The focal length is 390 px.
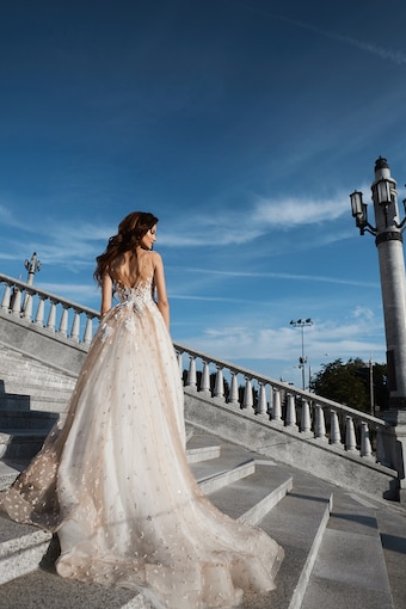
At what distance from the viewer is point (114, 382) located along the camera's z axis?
3020mm

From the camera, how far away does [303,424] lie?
8.41 metres

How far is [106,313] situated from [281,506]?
356 centimetres

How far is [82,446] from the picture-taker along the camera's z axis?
2.86 m

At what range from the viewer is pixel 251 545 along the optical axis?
110 inches

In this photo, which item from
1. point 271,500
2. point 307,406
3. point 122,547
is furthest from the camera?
point 307,406

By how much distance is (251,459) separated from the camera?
6788mm

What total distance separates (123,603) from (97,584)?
0.27 m

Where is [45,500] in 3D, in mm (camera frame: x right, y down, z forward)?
(-1084, 1349, 2725)

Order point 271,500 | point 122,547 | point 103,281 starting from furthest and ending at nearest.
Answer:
point 271,500
point 103,281
point 122,547

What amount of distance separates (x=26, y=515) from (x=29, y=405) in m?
3.72

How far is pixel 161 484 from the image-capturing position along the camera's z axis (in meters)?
2.73

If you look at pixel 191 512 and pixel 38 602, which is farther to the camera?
pixel 191 512

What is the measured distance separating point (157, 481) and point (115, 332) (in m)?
1.20

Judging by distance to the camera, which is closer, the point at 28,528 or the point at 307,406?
the point at 28,528

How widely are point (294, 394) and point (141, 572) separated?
7030 millimetres

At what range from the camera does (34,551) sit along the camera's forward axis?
2.34m

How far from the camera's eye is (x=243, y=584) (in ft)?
8.29

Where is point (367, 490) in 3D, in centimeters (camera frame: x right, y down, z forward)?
(313, 354, 783)

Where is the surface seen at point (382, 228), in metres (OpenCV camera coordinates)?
(4.25, -1.81, 9.34)

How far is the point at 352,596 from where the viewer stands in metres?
3.01

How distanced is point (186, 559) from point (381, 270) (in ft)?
27.6

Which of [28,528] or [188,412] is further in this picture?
[188,412]
